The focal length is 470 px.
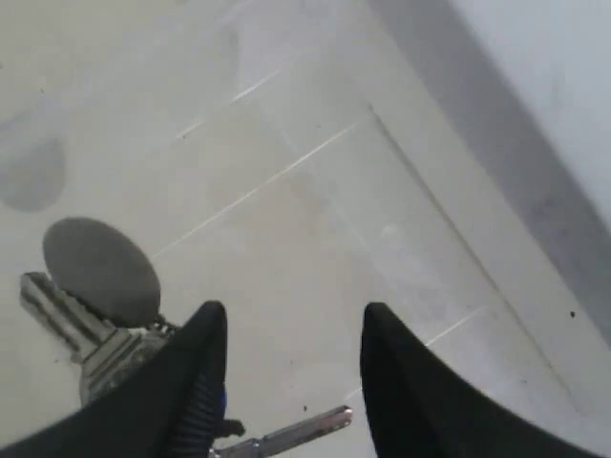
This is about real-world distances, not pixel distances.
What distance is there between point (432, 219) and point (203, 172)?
151mm

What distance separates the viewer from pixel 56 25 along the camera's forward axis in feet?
0.940

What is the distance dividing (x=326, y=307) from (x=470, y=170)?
12.5 centimetres

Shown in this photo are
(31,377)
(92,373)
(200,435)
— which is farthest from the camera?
(31,377)

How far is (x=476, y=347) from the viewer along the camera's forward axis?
1.013ft

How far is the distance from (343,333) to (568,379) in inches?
5.93

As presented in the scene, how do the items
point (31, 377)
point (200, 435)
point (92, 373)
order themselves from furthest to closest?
point (31, 377) > point (92, 373) > point (200, 435)

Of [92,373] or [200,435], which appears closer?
[200,435]

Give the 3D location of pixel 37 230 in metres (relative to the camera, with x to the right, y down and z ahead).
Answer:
(-0.156, 0.012, 0.278)

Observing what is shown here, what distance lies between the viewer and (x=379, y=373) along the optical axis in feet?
0.324

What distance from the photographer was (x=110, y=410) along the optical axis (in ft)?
0.230

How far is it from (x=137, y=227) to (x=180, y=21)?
5.17 inches

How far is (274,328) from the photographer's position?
0.294 m

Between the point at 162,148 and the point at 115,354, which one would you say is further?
the point at 162,148

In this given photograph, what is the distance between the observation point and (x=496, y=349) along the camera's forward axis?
0.310m

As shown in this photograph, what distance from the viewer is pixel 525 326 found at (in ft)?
1.010

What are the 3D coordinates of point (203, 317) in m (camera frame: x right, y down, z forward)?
(-0.022, 0.024, 0.105)

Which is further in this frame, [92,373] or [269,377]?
[269,377]

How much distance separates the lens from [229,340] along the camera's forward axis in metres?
0.289

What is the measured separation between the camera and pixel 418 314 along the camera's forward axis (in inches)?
12.07

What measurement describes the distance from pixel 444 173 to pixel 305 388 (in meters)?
0.161

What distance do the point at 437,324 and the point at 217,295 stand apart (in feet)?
0.470

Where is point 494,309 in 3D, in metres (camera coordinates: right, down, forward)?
(0.124, 0.065, 0.310)
